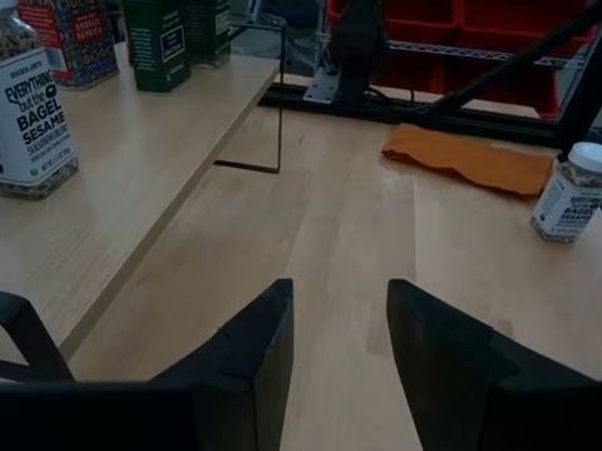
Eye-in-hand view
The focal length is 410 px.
Prompt: What's the camera's distance to point (x=508, y=117) in inches? Leave out the unit.
Response: 28.2

Prompt: If I'm looking through this camera, how far away is point (x=262, y=163) in inches? Leave out the unit.
Response: 22.6

Prompt: Estimate the distance that separates point (x=262, y=163) and point (x=465, y=147). [inches] Leave out the unit.
Response: 12.7

